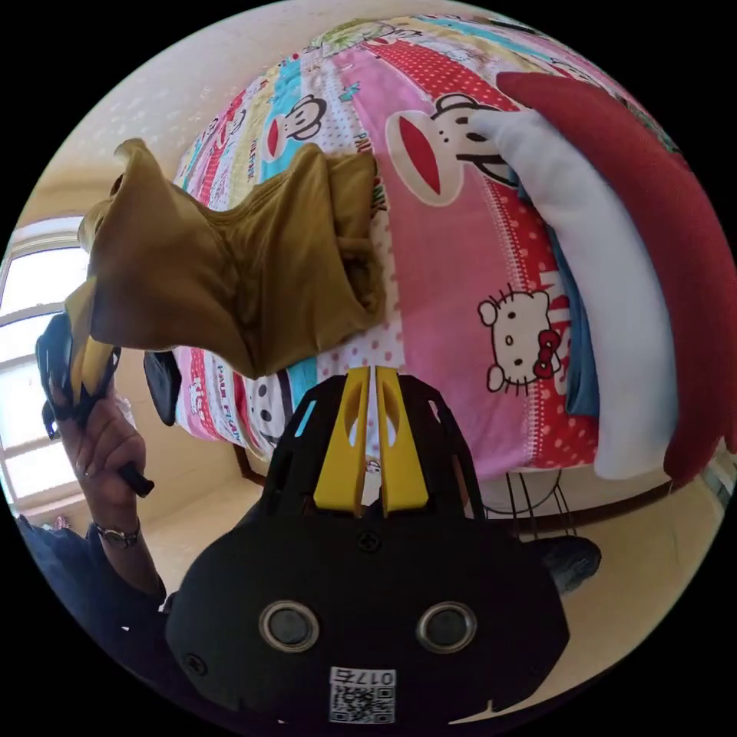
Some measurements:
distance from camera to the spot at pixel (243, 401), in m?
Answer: Roughly 0.435m.
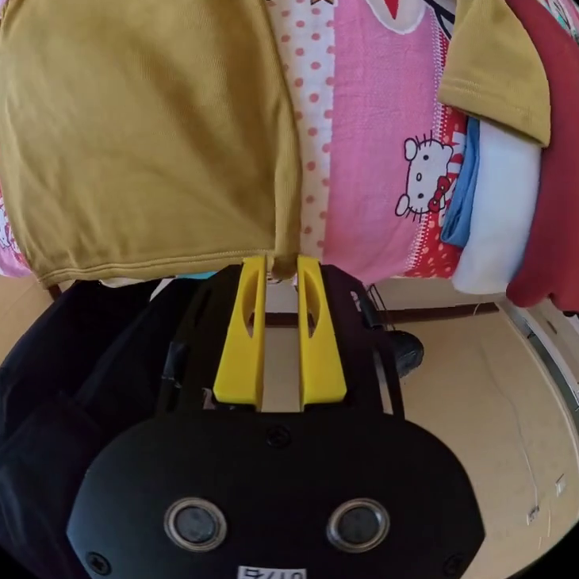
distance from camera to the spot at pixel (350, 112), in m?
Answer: Roughly 0.183m.
